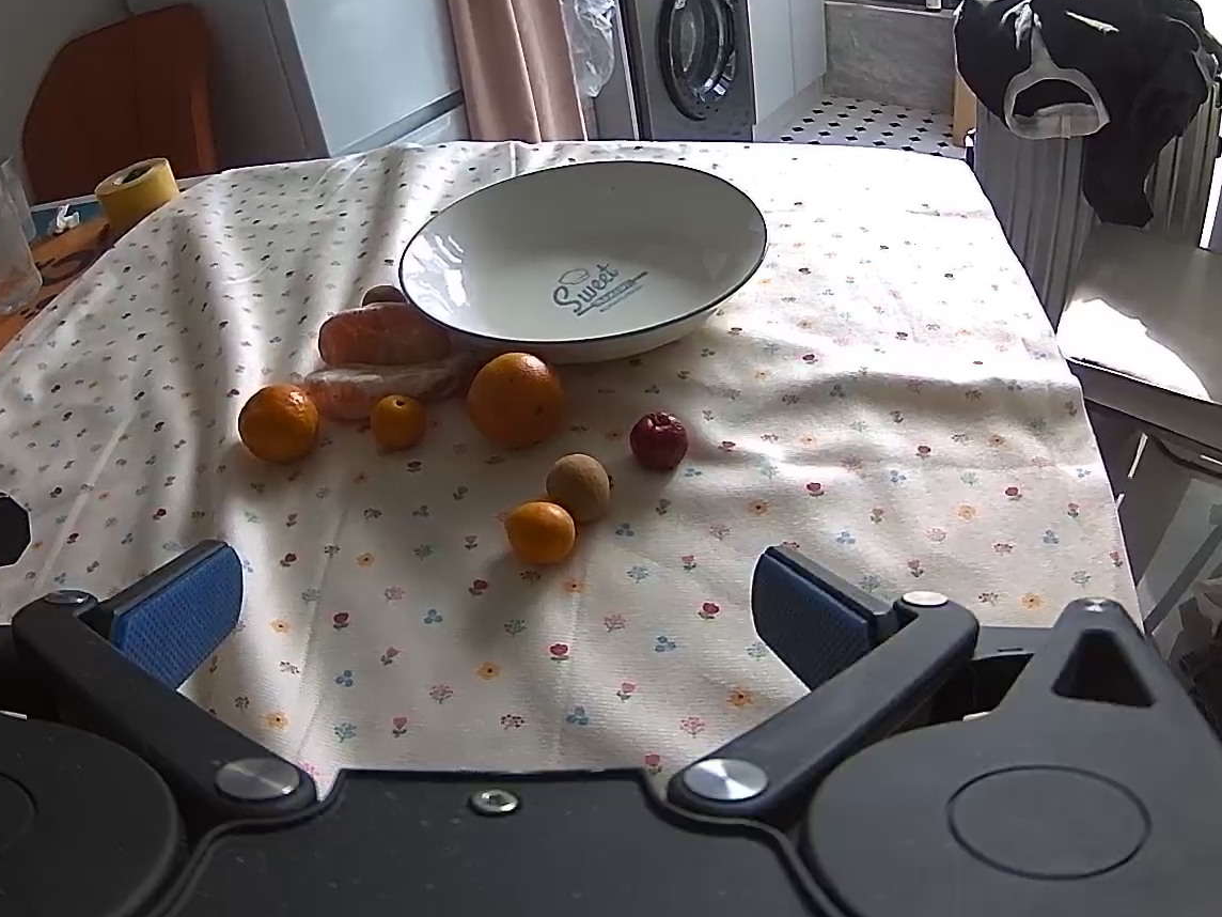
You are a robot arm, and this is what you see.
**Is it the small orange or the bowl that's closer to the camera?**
small orange

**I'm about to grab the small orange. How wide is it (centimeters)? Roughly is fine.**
3

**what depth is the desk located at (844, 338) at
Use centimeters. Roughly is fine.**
38

